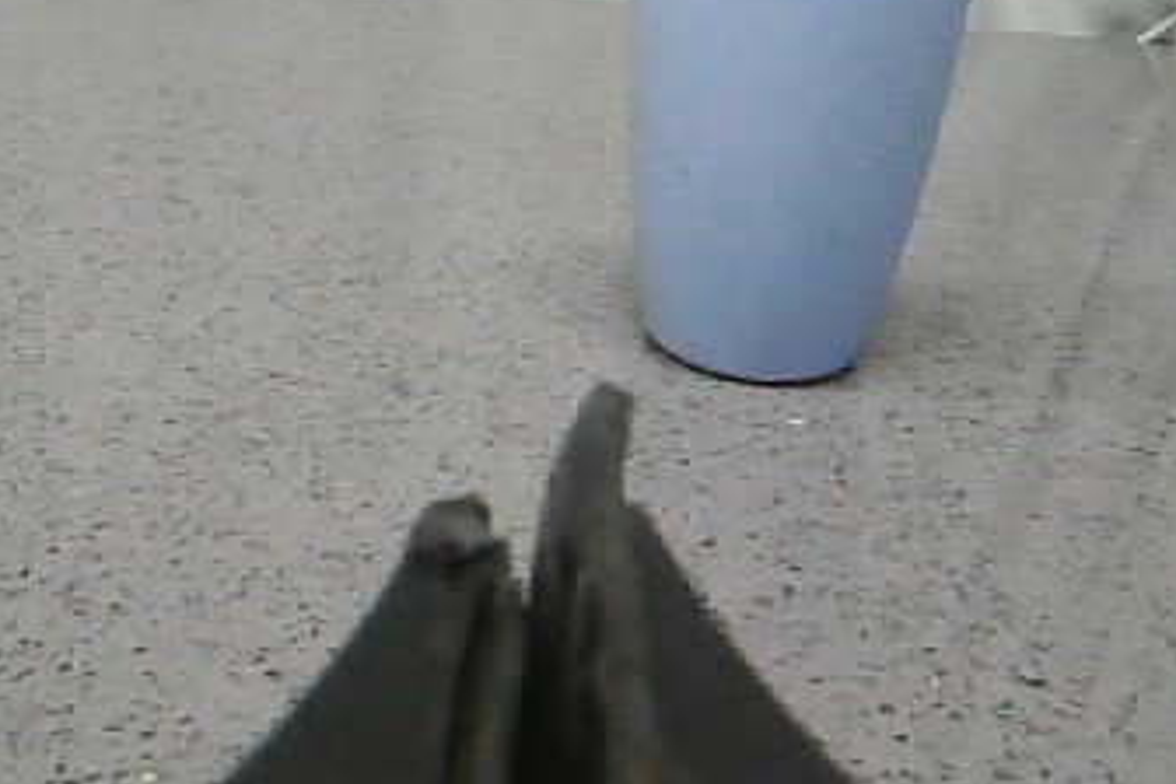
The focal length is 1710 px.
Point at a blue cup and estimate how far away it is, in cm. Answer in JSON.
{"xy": [803, 15], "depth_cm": 35.7}
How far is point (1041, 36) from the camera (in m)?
0.80
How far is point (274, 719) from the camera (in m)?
0.27
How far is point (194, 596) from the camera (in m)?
0.30
